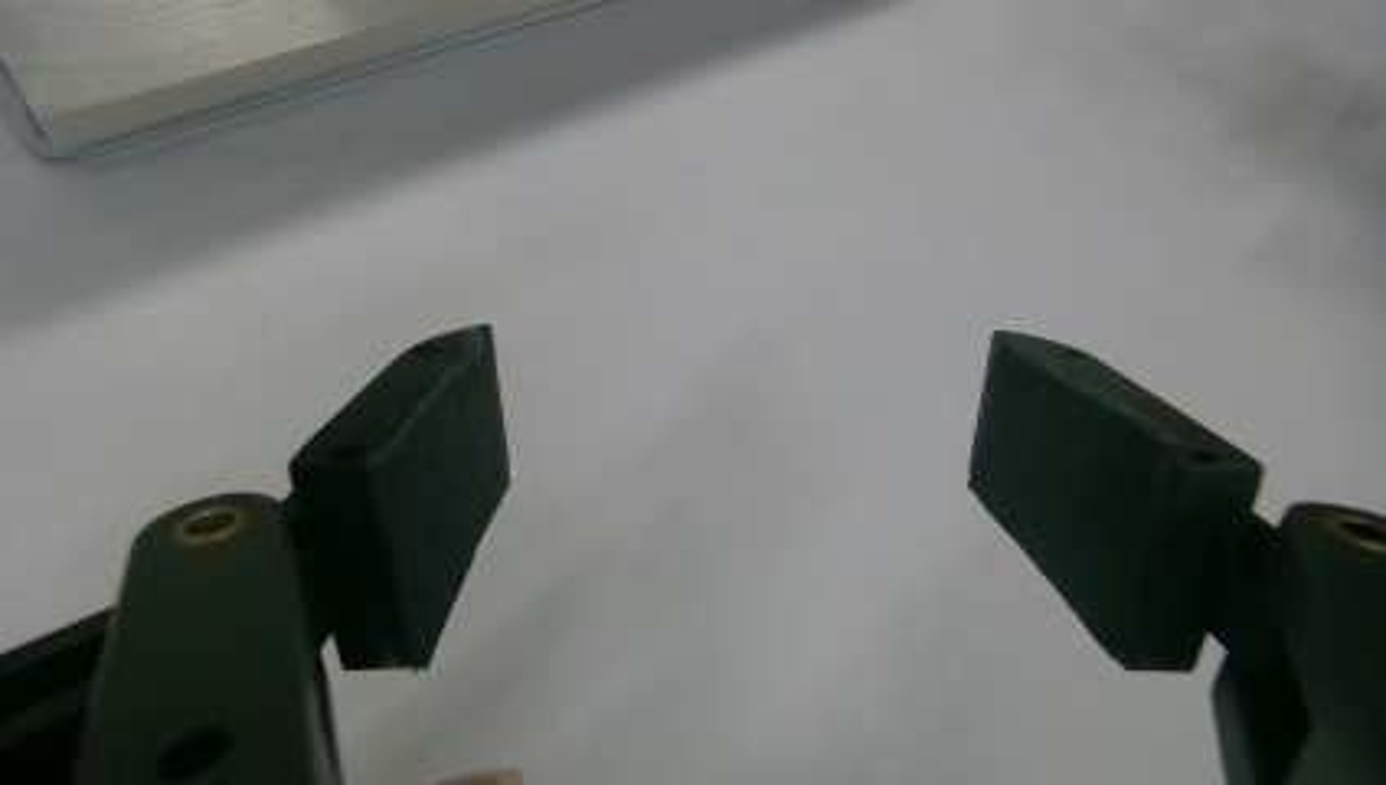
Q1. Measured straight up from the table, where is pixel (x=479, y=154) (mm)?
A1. 0

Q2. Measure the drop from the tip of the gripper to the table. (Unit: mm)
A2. 52

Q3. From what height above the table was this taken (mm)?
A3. 148

